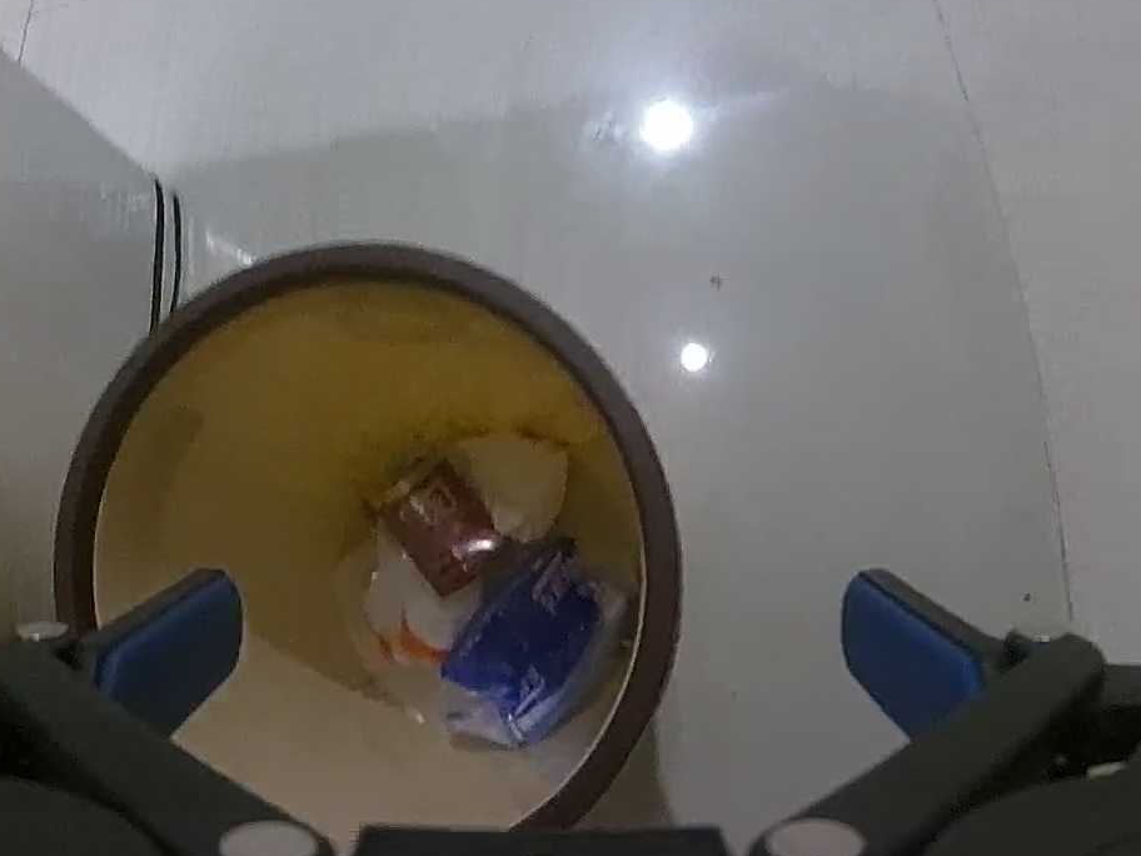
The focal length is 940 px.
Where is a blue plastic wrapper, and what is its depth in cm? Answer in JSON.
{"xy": [539, 641], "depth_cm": 52.8}
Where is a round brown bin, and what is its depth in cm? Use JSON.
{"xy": [248, 438], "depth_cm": 44.1}
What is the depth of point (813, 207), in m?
0.612
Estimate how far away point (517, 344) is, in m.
0.372
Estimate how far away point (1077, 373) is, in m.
0.557
